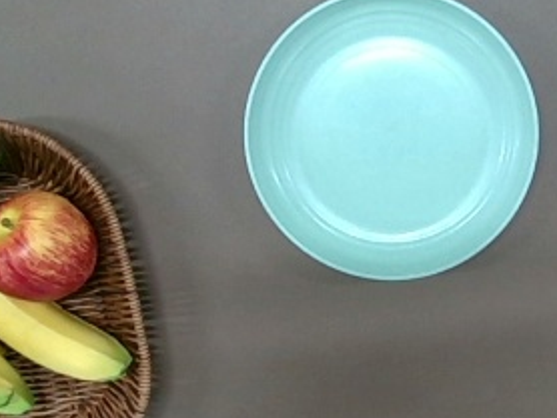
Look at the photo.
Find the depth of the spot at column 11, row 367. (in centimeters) Depth: 56.9 centimeters.
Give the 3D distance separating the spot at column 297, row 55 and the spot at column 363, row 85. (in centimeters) Looks like 5.0 centimeters.
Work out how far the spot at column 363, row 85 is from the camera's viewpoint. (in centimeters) Maybe 53.3 centimeters.
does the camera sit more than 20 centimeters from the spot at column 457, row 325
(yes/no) yes
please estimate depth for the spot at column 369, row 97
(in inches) Roughly 21.0 inches.
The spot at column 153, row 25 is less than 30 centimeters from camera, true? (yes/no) no
